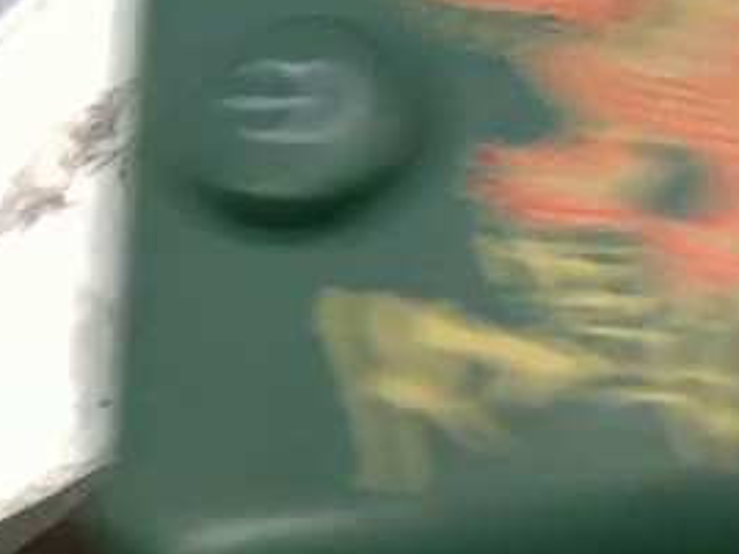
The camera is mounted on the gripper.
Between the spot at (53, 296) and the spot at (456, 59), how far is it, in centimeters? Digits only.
44.3
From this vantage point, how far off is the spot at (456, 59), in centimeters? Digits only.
6.2
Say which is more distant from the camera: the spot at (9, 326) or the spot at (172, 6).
spot at (9, 326)
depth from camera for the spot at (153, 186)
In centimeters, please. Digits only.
6.4
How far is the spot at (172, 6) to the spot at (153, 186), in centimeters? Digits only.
1.2
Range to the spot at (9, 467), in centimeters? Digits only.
45.5
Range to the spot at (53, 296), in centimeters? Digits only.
48.2
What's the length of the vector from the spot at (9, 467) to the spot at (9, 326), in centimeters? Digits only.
6.2
